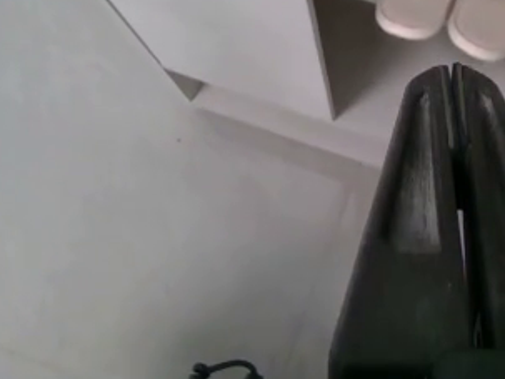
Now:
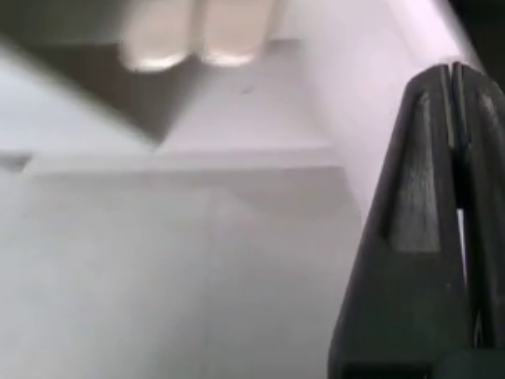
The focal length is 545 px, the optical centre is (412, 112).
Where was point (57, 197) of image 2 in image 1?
[213, 132]
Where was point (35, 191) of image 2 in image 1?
[195, 120]
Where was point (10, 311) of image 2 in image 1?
[139, 224]
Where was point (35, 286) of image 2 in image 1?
[167, 208]
